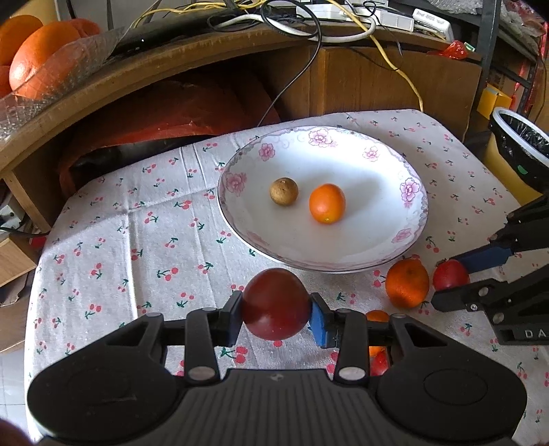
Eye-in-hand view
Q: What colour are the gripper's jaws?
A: Black.
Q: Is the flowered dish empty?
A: No, it isn't.
Q: Work out how far point (352, 182) is from the camera's viewpoint. Roughly is fine.
A: About 24 centimeters.
Q: need distance point (352, 182) to point (227, 171)
Roughly is fine.
A: About 12 centimeters.
Q: Distance between the dark red round fruit at (275, 309) and the flowered white plate at (343, 240) please
Roughly is fine.
A: About 10 centimeters.
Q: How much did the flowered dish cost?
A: I can't tell its price from the photo.
